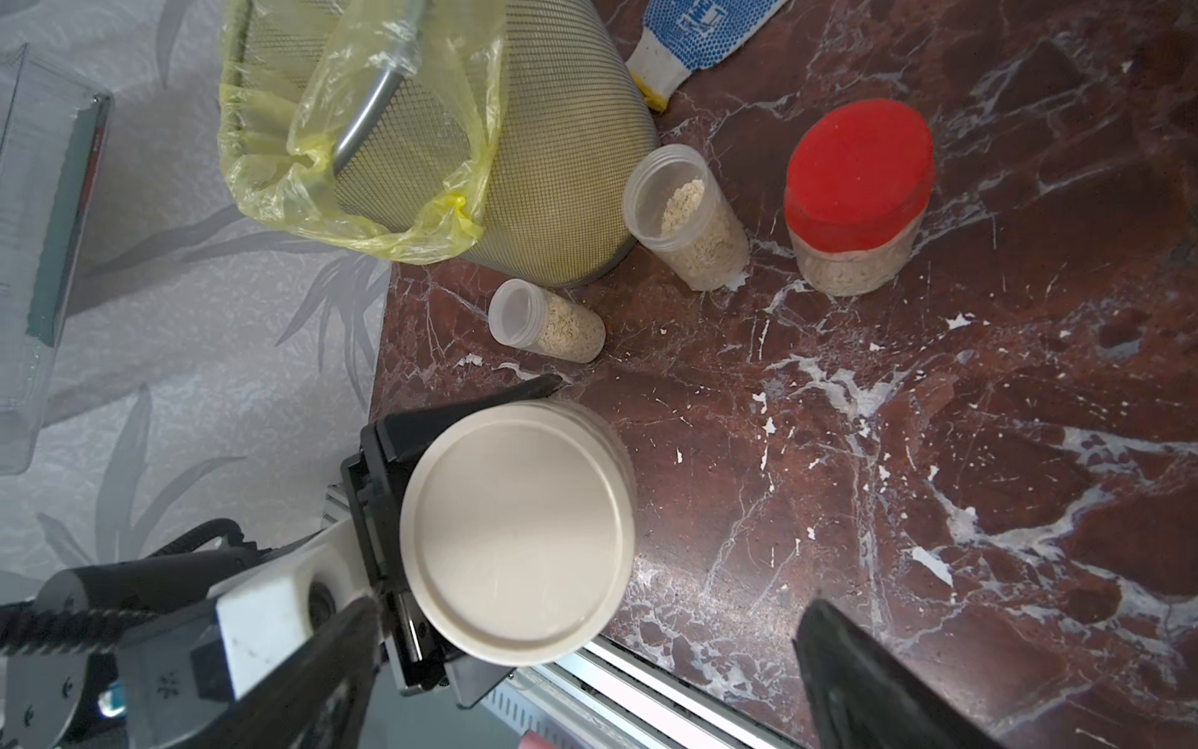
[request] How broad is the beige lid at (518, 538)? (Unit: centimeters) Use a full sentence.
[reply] Width-wise, the beige lid at (518, 538) comes in at 7.8 cm.
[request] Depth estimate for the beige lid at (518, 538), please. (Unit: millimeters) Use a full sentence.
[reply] The beige lid at (518, 538) sits 141 mm from the camera.
